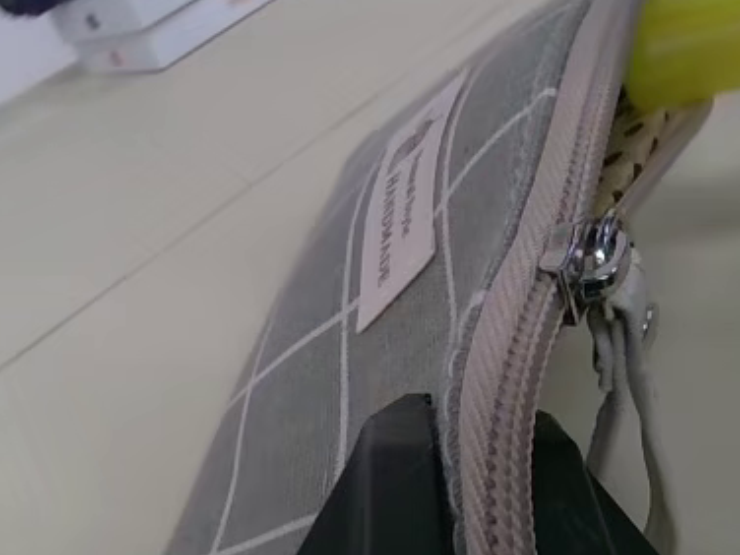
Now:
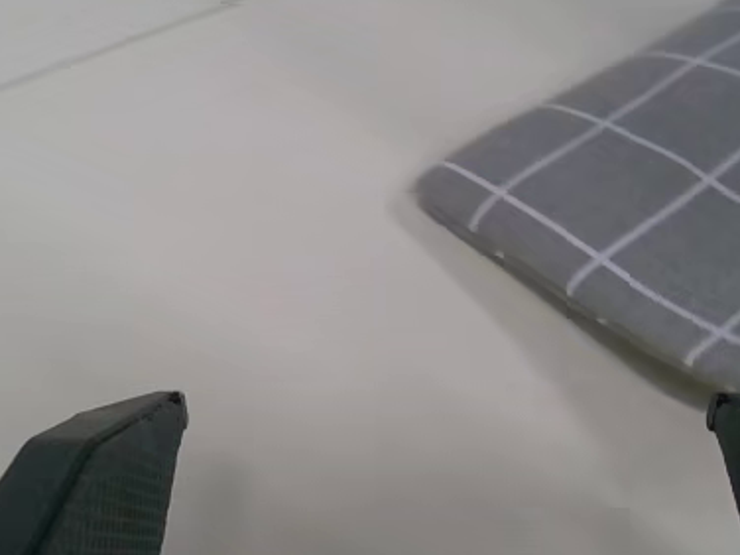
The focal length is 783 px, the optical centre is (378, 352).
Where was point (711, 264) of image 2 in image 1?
out of view
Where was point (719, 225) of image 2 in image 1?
hidden
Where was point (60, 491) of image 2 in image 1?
on the gripper
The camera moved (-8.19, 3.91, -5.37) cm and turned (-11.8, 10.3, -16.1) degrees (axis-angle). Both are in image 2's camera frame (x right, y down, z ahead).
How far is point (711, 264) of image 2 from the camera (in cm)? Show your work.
In image 1: out of view, so can't triangulate
Depth by eye ≈ 18.8 cm
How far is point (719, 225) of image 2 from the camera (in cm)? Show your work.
In image 1: hidden, so can't triangulate
Depth by eye ≈ 19.8 cm
